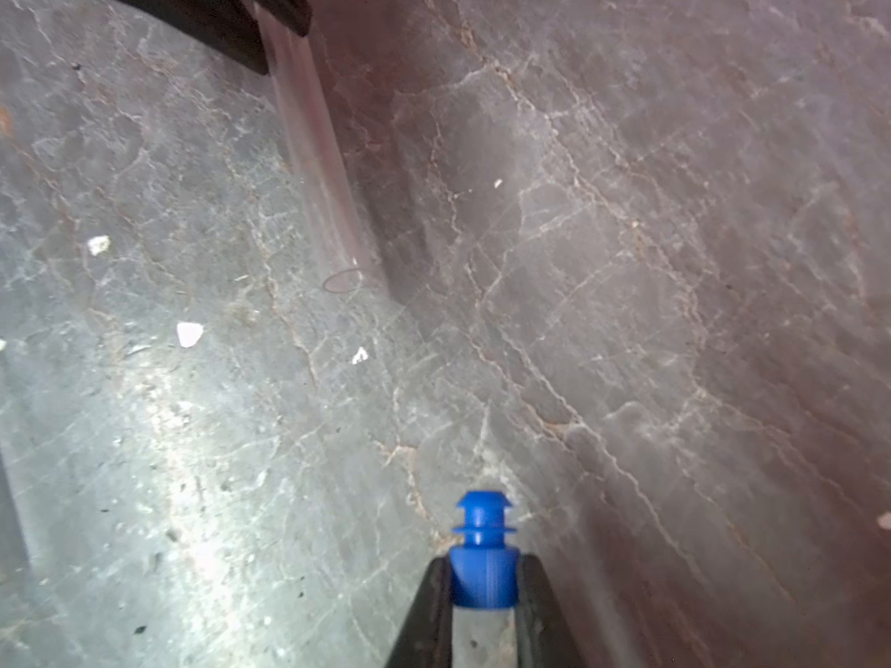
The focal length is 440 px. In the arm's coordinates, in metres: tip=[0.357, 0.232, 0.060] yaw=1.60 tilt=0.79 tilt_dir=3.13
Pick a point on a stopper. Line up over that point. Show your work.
Stopper: pixel (482, 542)
Where the gripper would land: (481, 589)
Gap right in the image: about 0.000 m
Gap up in the image: about 0.010 m
Image right, in the arm's axes = (cos(yaw), sin(yaw)) = (cos(1.60), sin(1.60)) = (-0.029, 1.000)
Image up, in the arm's axes = (-sin(yaw), cos(yaw)) = (-1.000, -0.029)
Move = gap right * image right + gap up * image up = 0.000 * (-0.029, 1.000) + 0.010 * (-1.000, -0.029) = (-0.010, 0.000) m
New position = tip + move = (0.357, 0.232) + (-0.010, 0.000) = (0.347, 0.232) m
Distance to move = sqrt((-0.010)^2 + 0.000^2) = 0.010 m
Lined up before moving (within 0.02 m)? 0.010 < 0.02, so yes
